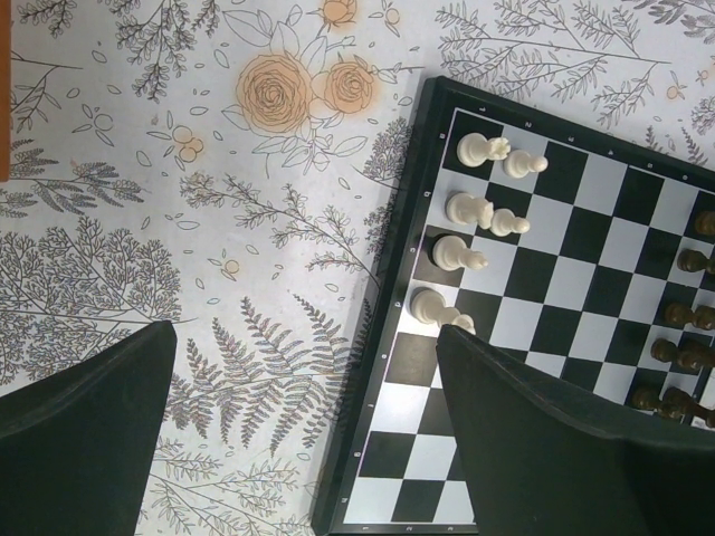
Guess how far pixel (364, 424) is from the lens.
Roughly 11 in.
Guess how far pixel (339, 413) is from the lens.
Roughly 12 in.
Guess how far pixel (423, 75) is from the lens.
Roughly 11 in.
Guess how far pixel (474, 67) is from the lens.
Roughly 11 in.
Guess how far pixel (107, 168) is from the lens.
Roughly 9 in.
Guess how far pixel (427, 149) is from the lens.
Roughly 10 in.
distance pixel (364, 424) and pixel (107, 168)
Roughly 8 in.
